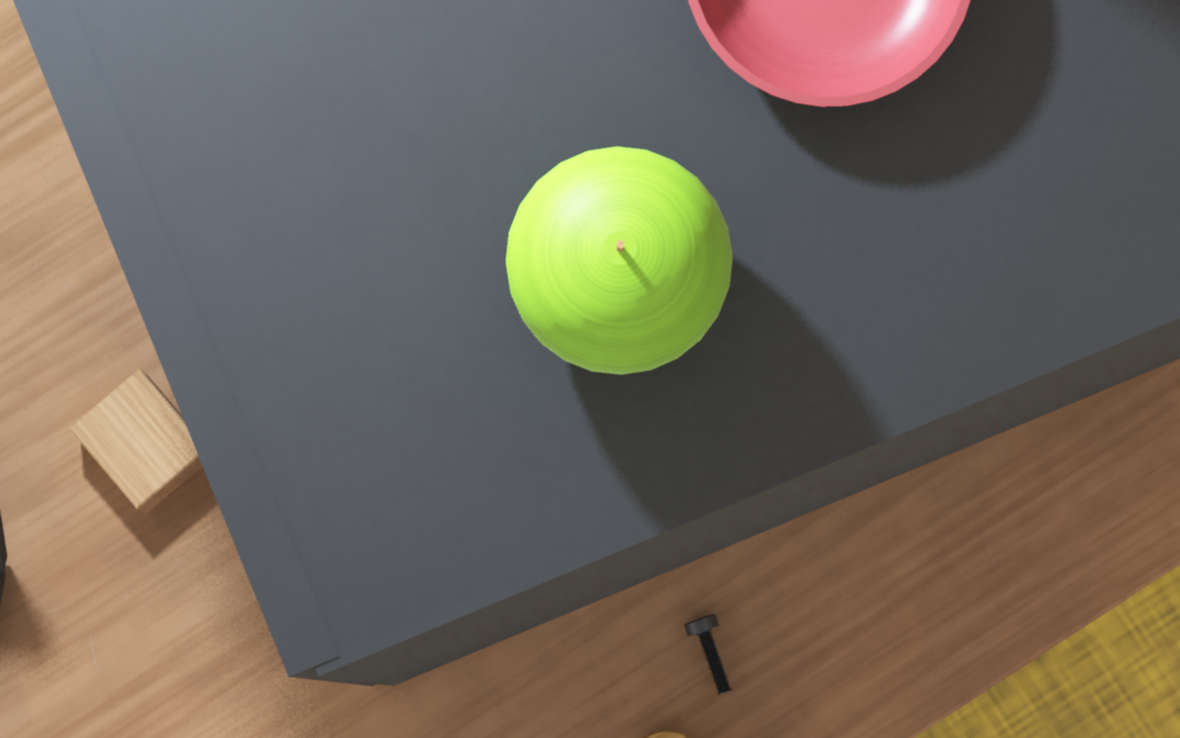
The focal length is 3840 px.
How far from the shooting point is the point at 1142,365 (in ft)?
5.265

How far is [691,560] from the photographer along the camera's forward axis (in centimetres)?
170.6

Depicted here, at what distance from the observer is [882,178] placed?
1.244m

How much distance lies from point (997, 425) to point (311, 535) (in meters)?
0.444

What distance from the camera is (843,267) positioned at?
4.072 feet

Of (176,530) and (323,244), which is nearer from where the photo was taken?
(323,244)

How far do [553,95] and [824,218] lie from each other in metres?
0.097

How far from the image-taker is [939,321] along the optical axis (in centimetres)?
124.0

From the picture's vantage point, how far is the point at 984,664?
1725 mm

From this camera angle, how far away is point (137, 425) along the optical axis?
5.561ft

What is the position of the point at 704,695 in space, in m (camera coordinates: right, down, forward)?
(0.052, 0.146, 1.724)

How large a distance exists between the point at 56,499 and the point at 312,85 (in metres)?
0.530

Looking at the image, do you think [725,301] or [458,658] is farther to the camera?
[458,658]

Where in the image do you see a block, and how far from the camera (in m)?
(139, 441), 1.694 m

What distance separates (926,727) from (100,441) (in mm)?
390

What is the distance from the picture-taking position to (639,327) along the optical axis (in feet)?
3.874

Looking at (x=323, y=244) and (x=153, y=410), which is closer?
(x=323, y=244)

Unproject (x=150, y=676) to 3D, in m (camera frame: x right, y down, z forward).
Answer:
(-0.197, 0.138, 1.724)
